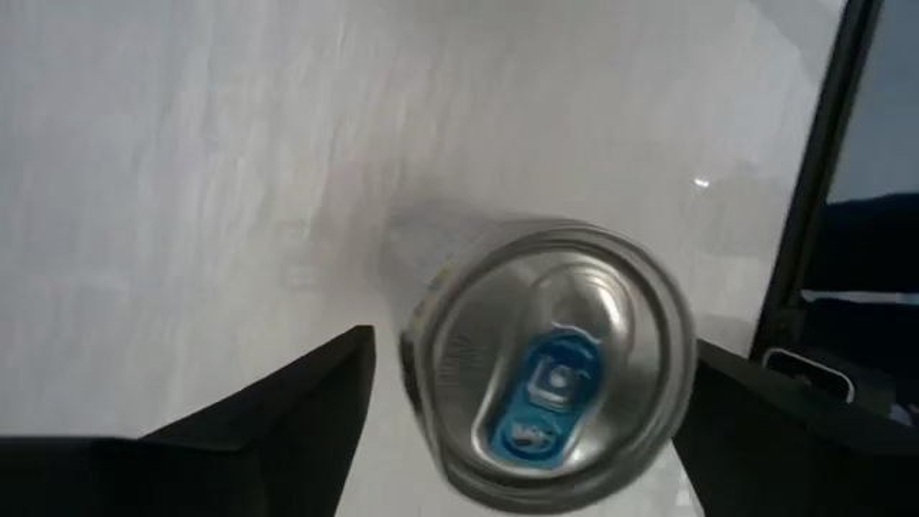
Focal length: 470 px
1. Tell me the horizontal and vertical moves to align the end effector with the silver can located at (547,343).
Right 6mm; up 12mm
